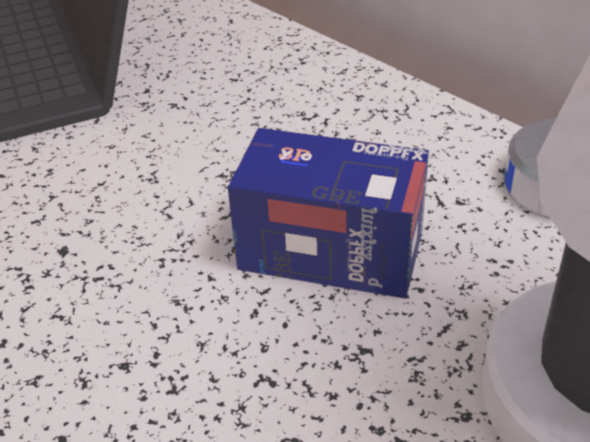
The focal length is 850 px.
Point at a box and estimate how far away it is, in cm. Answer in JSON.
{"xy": [329, 211], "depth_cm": 52.0}
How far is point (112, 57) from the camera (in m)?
0.689
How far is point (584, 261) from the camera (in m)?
0.395
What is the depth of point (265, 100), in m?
0.730
